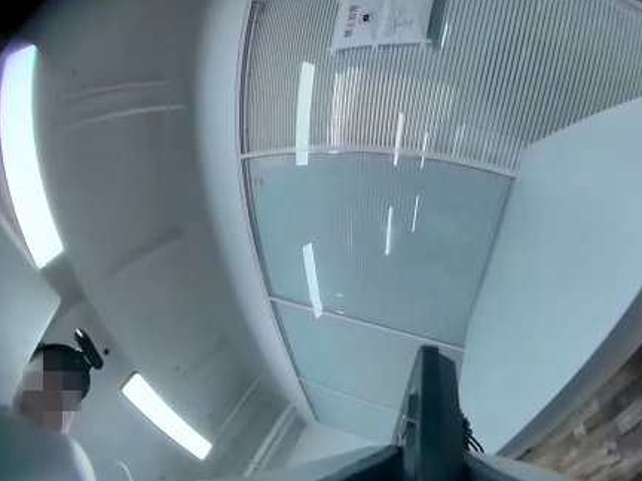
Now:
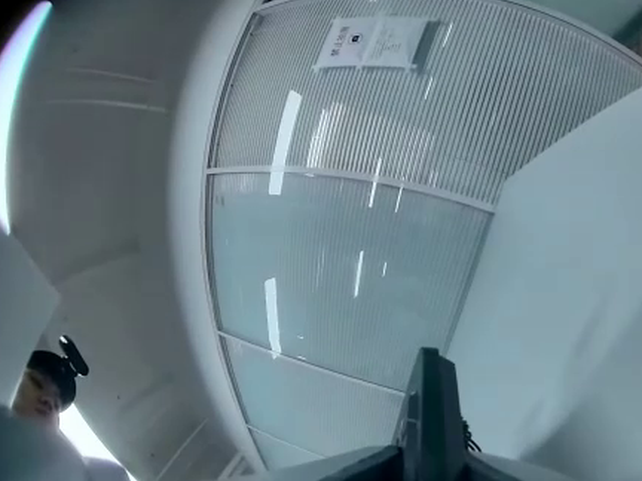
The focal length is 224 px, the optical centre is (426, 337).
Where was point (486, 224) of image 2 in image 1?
[509, 187]
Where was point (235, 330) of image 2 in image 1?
[282, 294]
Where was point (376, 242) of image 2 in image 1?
[405, 206]
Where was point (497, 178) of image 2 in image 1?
[516, 144]
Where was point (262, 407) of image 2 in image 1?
[309, 360]
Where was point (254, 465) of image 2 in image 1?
[304, 415]
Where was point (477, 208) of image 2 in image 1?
[499, 173]
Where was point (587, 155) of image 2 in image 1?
[566, 155]
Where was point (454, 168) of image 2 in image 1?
[472, 136]
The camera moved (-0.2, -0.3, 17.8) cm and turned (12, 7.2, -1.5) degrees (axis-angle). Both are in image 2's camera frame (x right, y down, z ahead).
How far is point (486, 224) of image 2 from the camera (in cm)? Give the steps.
In image 1: (509, 187)
Lens distortion: too large to triangulate
Estimated depth ≈ 87.1 cm
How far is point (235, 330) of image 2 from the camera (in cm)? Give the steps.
In image 1: (282, 294)
Lens distortion: too large to triangulate
Estimated depth ≈ 124.4 cm
